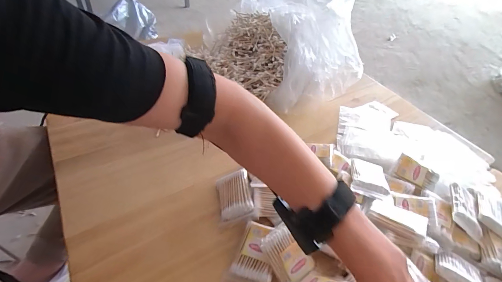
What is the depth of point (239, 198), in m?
0.420
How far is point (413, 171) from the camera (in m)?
0.475
